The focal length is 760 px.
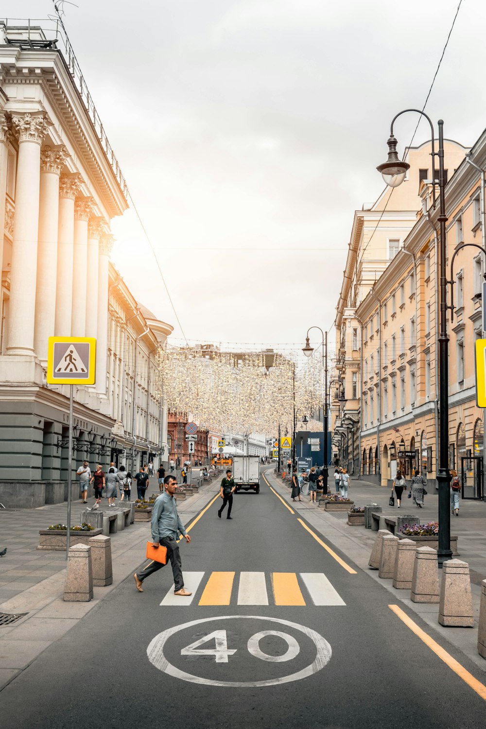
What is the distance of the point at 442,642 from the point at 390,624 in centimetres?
99

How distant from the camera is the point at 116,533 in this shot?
19.6 m

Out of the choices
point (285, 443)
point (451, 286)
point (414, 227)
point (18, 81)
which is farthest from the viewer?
point (285, 443)

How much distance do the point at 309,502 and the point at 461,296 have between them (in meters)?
12.7

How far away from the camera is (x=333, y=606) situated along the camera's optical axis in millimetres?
10078

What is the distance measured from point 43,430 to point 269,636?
75.7 ft

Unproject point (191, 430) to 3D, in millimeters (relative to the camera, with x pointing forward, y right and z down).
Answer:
(38188, -2589, 3350)

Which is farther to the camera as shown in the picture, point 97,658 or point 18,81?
point 18,81

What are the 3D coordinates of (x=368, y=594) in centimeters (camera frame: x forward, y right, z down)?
(1098, 182, 334)

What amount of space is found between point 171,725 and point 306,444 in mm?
56295

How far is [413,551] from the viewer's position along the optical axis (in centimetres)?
1161

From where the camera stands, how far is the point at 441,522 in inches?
527

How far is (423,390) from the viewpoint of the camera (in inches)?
1796

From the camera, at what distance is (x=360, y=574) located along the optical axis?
12992 millimetres

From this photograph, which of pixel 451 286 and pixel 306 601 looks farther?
pixel 451 286

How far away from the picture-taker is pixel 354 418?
73312 mm

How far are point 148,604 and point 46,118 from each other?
24.5m

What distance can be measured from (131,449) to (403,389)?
22.8 meters

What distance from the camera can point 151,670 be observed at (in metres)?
6.86

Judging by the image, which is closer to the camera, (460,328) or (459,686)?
(459,686)

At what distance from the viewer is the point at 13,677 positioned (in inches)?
258

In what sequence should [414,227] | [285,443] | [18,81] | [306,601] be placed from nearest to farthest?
[306,601]
[18,81]
[414,227]
[285,443]

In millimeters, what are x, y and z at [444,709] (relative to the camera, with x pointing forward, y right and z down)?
(5781, 1544, 2636)
